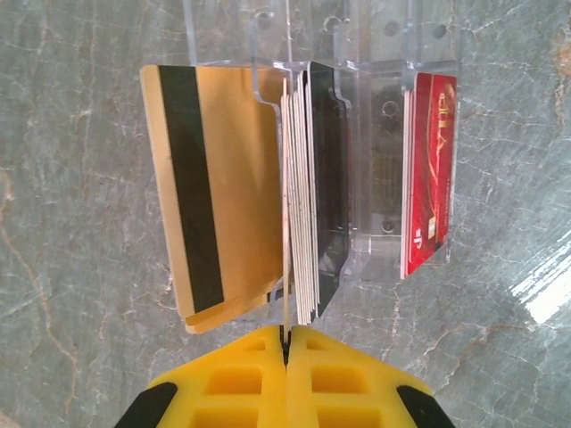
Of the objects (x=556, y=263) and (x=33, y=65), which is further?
(x=33, y=65)

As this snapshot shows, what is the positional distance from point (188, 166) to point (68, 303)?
10.85 inches

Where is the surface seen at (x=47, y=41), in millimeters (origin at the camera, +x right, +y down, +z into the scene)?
(-166, -123, 247)

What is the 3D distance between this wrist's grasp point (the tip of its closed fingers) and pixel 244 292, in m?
0.05

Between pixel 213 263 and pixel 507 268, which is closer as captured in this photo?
pixel 213 263

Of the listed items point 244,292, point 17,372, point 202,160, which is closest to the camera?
point 202,160

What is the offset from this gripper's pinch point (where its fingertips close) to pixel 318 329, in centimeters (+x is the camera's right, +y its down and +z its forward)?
(2.5, 4.7, 15.6)

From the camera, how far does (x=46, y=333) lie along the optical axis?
1.102 ft

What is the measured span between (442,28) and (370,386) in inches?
7.28

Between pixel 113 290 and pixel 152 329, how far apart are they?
0.152 feet

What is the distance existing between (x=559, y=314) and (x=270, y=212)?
0.19 meters

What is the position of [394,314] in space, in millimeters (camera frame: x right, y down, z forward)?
(75, 65, 230)

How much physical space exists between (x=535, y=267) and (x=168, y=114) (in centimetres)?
21.1

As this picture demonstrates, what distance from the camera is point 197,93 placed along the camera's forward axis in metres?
0.11

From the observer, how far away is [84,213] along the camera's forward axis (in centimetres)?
28.0

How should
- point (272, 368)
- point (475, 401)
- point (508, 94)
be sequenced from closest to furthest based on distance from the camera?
point (272, 368)
point (508, 94)
point (475, 401)

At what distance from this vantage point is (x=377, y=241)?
0.721ft

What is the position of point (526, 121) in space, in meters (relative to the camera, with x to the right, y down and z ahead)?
(0.127, -0.048, 0.180)

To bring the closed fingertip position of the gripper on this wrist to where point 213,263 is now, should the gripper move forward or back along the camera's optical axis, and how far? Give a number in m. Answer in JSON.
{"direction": "forward", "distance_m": 0.033}

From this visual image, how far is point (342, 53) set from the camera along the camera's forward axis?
0.20 metres

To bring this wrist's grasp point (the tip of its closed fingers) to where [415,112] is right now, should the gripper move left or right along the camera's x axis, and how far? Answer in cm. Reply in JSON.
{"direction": "right", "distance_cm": 5.5}

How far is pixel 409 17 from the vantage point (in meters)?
0.18

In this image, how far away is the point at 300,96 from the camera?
0.11 metres

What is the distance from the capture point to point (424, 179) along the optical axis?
0.533 feet

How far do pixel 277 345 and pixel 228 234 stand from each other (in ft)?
0.19

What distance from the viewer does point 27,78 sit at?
261 millimetres

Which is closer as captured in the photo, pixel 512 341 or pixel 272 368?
pixel 272 368
